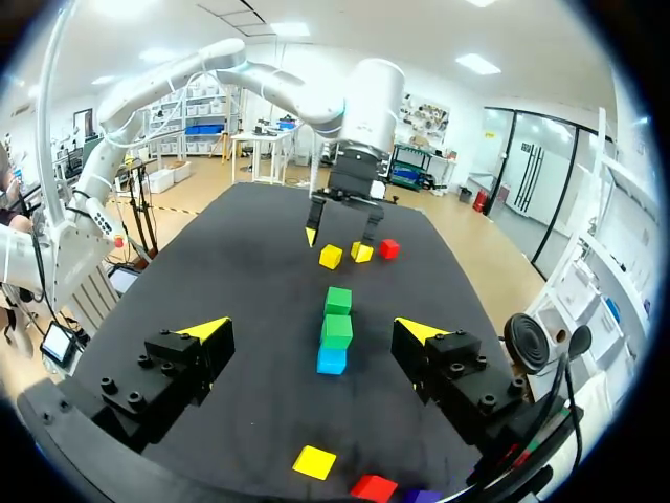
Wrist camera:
Query: Camera distance of the yellow cube at (331, 254) (m)?
Result: 0.402 m
Query: Edge to edge, how wide is the green cube at (336, 330) (m)?
Result: 0.034 m
Query: From the camera's point of view, is the green cube at (336, 330) or the red cube at (389, 248) farther away?
Result: The red cube
